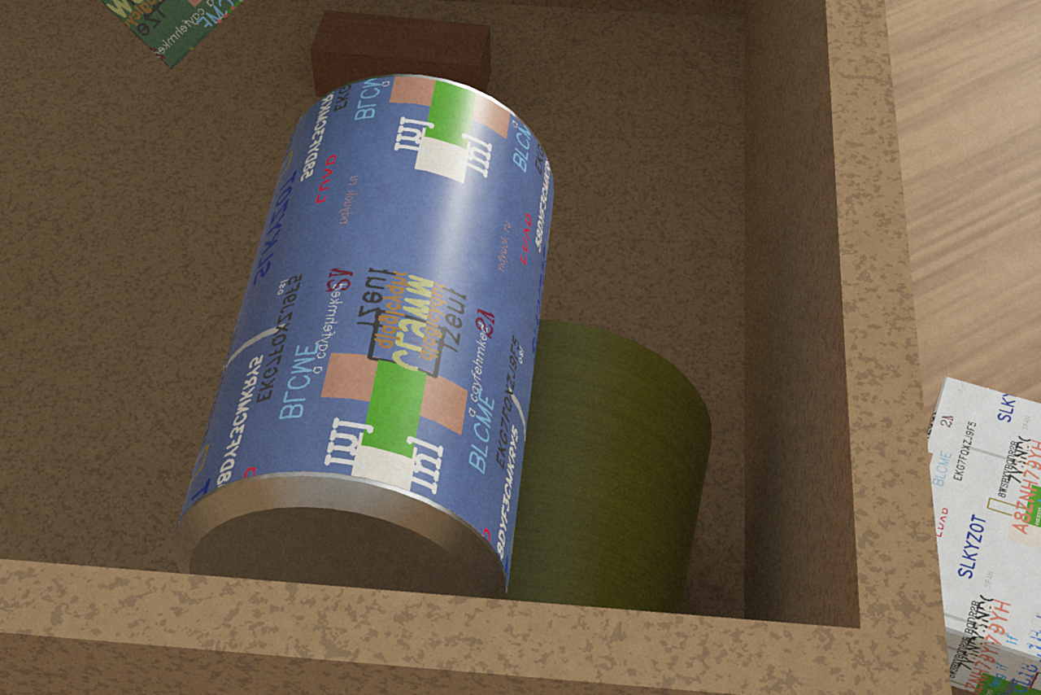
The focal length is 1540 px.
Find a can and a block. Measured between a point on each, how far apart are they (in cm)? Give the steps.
Can: at (381, 351), depth ≈ 29.8 cm
Block: at (398, 50), depth ≈ 55.7 cm
Difference across the image ≈ 11.0 cm
Depth difference = 55.7 − 29.8 = 25.9 cm
Total distance = √(difference across the image² + depth difference²) = √(11.0² + 25.9²) = 28.1 cm
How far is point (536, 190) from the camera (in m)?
0.355
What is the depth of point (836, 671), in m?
0.230
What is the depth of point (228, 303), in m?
0.506
